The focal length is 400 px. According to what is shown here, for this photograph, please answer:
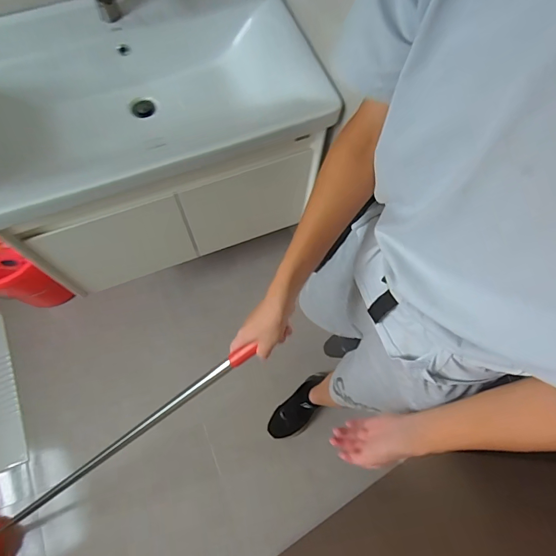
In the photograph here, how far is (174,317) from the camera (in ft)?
4.61

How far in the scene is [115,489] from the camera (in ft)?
4.41

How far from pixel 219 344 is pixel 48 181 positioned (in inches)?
32.70

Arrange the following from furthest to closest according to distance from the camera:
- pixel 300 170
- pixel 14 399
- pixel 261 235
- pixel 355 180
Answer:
pixel 14 399 → pixel 261 235 → pixel 300 170 → pixel 355 180

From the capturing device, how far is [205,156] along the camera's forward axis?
2.675ft

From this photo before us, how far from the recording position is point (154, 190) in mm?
887

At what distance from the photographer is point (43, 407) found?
146.8 cm

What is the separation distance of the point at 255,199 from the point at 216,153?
0.37m

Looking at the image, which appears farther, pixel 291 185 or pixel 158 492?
pixel 158 492

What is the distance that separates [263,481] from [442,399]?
967mm

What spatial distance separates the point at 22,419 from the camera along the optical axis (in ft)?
4.68

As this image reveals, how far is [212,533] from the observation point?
1.28 meters

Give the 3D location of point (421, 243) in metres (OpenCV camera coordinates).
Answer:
(0.131, -0.031, 0.362)

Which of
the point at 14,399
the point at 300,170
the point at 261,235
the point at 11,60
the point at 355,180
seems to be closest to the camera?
the point at 355,180

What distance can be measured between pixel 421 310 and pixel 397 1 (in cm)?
27.3

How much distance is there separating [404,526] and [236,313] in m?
0.90

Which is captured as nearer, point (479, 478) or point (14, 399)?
point (479, 478)

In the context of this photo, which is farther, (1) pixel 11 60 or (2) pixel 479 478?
(1) pixel 11 60

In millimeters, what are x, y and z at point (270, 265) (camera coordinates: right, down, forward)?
(-27, -46, 1465)

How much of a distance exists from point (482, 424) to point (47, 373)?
60.75 inches

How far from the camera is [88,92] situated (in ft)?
3.10

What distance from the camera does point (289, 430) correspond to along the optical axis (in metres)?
1.35

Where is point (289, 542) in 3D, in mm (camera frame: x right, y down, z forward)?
(37, 857, 1253)
